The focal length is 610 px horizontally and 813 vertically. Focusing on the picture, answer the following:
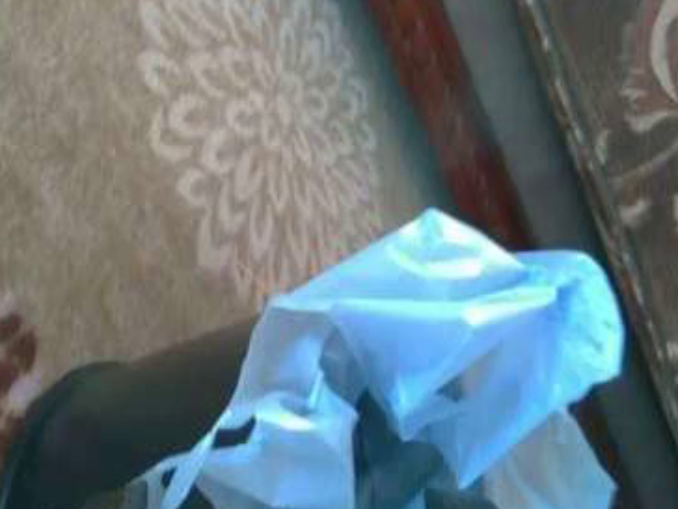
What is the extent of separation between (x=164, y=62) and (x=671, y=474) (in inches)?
38.80

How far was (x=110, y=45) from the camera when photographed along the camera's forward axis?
54.6 centimetres

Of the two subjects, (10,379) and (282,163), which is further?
(282,163)

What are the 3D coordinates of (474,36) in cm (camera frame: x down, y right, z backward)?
(-20.8, 16.8, -81.7)

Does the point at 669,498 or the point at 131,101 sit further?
the point at 669,498

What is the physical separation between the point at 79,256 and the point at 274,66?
353 mm

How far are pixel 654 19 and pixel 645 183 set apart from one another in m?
0.147

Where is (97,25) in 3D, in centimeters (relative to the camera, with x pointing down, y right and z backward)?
(-15.8, -22.2, -53.9)

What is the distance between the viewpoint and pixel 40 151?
18.29 inches

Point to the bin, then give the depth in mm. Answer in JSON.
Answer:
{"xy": [94, 444], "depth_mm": 352}

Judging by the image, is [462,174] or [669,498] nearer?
[462,174]

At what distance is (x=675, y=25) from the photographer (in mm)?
689

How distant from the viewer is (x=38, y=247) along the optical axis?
1.472 ft

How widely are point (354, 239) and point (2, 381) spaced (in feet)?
1.661

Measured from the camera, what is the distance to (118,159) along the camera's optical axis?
0.530m

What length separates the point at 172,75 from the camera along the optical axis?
1.985 feet

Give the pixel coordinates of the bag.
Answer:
(436, 360)

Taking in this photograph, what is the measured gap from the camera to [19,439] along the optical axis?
39.6 cm

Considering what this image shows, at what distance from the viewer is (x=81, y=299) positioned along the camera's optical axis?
472 millimetres
